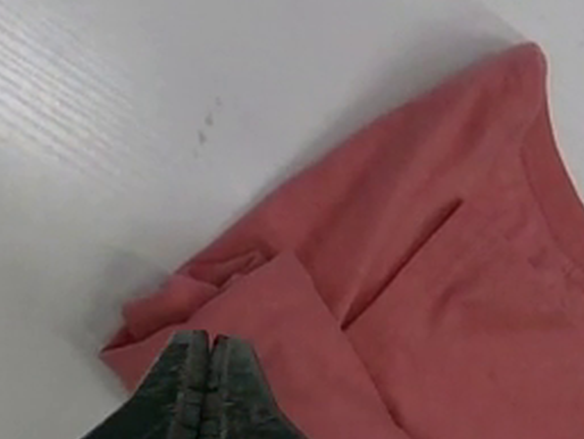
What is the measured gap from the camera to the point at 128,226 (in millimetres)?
351

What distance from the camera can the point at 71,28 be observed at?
1.112 feet

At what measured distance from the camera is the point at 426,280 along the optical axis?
1.267 feet

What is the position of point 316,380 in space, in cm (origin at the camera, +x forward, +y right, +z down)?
(35.5, 1.0, 6.5)

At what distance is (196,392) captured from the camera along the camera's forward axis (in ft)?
0.376

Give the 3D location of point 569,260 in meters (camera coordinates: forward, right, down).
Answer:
(0.412, 0.126, 0.019)

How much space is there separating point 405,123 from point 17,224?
162mm

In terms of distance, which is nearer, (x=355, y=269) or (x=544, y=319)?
(x=355, y=269)

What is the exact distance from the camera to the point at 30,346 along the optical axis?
341mm

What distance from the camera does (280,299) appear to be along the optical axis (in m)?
0.344

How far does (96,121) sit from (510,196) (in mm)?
182

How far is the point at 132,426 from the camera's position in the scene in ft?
0.336

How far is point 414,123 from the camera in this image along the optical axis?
373 millimetres

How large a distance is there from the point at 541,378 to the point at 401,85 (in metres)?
0.149

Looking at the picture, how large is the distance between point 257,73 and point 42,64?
0.282ft

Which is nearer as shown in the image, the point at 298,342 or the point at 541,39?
the point at 298,342

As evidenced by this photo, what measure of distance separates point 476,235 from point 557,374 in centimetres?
8.0

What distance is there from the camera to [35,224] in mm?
339

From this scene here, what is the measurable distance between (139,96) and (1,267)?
8.5 centimetres

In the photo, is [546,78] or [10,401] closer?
[10,401]

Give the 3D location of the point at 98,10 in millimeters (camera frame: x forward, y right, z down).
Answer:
(342, -75, -80)
